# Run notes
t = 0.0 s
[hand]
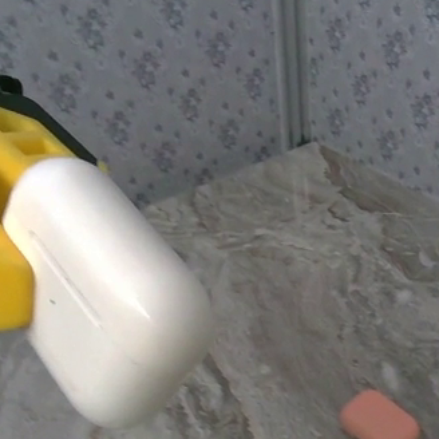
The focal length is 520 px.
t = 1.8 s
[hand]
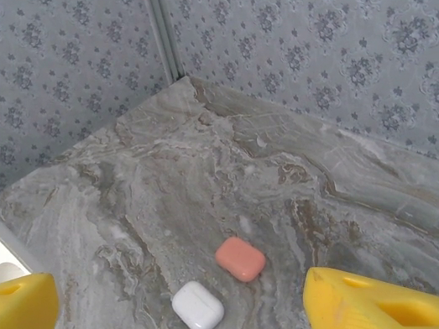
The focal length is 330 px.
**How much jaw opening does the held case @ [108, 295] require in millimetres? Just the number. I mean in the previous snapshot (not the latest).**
34

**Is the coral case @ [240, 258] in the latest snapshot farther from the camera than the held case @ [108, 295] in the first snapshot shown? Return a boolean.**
true

